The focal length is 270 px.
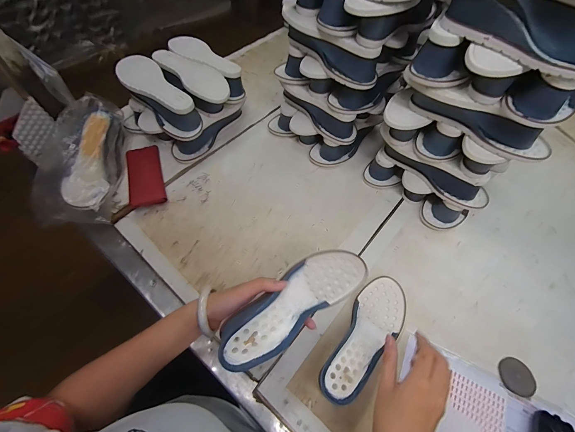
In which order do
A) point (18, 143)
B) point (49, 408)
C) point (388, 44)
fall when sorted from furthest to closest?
point (18, 143), point (388, 44), point (49, 408)

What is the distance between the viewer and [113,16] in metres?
1.955

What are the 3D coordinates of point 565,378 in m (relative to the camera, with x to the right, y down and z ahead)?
(0.484, 0.282, 0.472)

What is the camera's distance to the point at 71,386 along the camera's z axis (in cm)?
35.1

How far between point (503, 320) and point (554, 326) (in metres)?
0.101

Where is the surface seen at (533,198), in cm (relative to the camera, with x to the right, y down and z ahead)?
(60.5, -4.3, 66.7)

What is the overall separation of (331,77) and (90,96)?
0.507m

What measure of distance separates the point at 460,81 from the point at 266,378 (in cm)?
56.9

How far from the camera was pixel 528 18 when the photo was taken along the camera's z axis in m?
0.329

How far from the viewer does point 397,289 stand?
521 mm

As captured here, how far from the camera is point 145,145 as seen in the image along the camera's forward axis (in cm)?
67.6

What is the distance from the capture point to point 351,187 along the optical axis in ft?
2.169

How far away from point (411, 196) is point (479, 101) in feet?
0.825

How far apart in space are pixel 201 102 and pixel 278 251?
365 millimetres

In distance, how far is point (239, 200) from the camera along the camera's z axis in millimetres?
623

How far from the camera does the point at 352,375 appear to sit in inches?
16.27

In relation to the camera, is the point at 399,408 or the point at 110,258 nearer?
the point at 399,408

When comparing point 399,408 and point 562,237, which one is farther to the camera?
point 562,237

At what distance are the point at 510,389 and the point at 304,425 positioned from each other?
34.5cm

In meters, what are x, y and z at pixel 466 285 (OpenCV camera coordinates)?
(0.360, 0.140, 0.547)

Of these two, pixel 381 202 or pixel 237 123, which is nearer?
pixel 381 202

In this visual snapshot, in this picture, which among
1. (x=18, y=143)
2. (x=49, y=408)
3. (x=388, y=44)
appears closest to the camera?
(x=49, y=408)

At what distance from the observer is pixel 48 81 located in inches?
18.95
